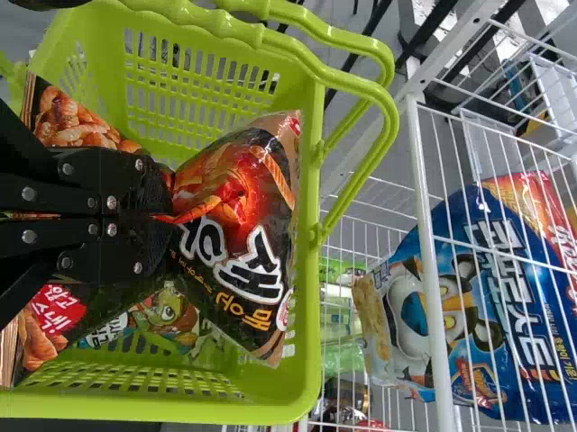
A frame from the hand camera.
<question>If I'm looking through this camera, how far away is the point at <65, 263> in centimeters? Return JSON.</question>
<answer>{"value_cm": 11.1}</answer>
<question>The point at <427, 251> vs the point at <554, 95>, which is nearer the lens? Return JSON.</question>
<answer>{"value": "point at <427, 251>"}</answer>
<question>What's the depth to the point at <413, 293> in centimeters? Return JSON.</question>
<answer>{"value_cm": 46.9}</answer>
<question>Less than 70 cm from the camera: is that where the point at <387, 359> is? Return JSON.</question>
<answer>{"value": true}</answer>
<question>i need the depth for the point at <561, 233>
In centimeters, please. Return JSON.</question>
<answer>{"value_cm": 39.9}</answer>
<question>Depth of the point at <432, 318> from the viewer in centimeters? Return JSON.</question>
<answer>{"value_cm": 27.4}</answer>
<question>Measure the straight-line distance from the point at <427, 251> to the point at <387, 359>. In centimeters, please. Return JSON.</question>
<answer>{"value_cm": 24.6}</answer>
